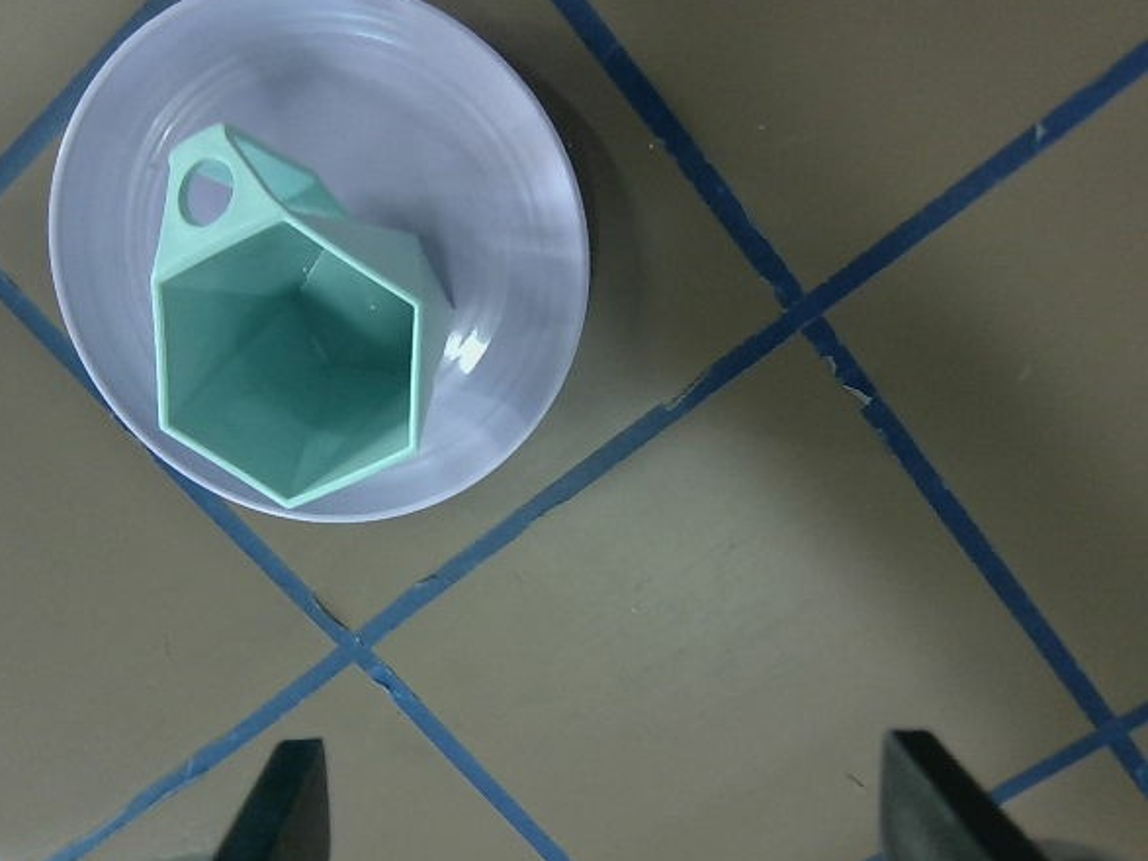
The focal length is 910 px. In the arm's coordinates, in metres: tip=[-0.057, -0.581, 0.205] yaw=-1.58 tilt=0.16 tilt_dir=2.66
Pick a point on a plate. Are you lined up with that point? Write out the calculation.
Plate: pixel (372, 89)
Where the gripper would land: (600, 432)
Error right in the image ~ -0.082 m
Error up in the image ~ 0.133 m
Image right, in the arm's axes = (cos(yaw), sin(yaw)) = (cos(-1.58), sin(-1.58)) = (-0.009, -1.000)
Image up, in the arm's axes = (-sin(yaw), cos(yaw)) = (1.000, -0.009)
Move = error right * image right + error up * image up = -0.082 * (-0.009, -1.000) + 0.133 * (1.000, -0.009) = (0.134, 0.081) m
New position = tip + move = (-0.057, -0.581) + (0.134, 0.081) = (0.077, -0.500) m
Distance to move = sqrt(0.134**2 + 0.081**2) = 0.157 m
Lined up (within 0.02 m)? 0.157 >= 0.02, so no
